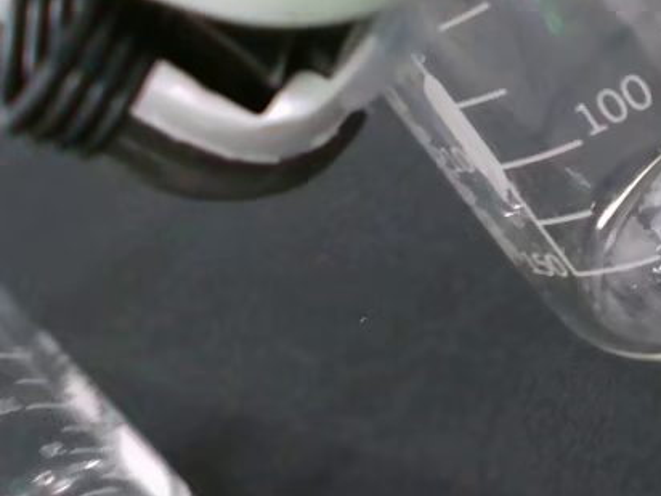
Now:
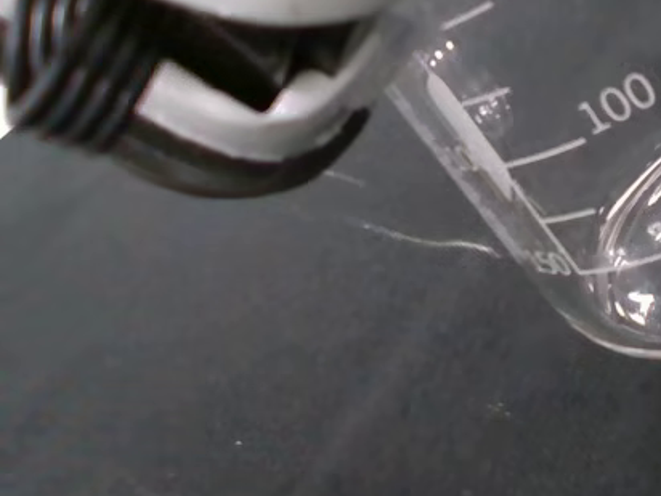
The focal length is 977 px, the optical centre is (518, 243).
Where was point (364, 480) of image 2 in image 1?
[482, 367]
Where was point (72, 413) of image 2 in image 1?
[188, 259]
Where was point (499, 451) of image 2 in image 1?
[592, 365]
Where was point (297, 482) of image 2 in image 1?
[423, 358]
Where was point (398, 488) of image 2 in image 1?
[511, 378]
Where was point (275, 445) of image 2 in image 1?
[397, 325]
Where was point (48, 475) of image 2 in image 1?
[179, 311]
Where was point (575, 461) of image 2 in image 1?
[653, 383]
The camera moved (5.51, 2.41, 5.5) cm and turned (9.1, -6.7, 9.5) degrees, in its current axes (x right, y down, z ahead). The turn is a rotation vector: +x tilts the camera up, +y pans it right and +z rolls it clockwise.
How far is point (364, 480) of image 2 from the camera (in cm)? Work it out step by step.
In image 1: (482, 367)
Lens distortion: small
Corrected for the turn = (482, 367) rotated by (-9.1, 6.7, -9.5) degrees = (632, 524)
Parallax in x = 632 - 364 = 268 px
Pixels from centre = 632 - 518 = 114 px
Depth = (focal length * move right - pixels from centre * move ahead) / parallax = (977 * 5.51 - 114 * 5.5) / 268 = (5383.27 - 627) / 268 = 4756.27 / 268 = 17.7 cm
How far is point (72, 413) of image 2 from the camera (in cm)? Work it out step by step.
In image 1: (188, 259)
Lens distortion: too large to triangulate
Estimated depth: about 25.8 cm
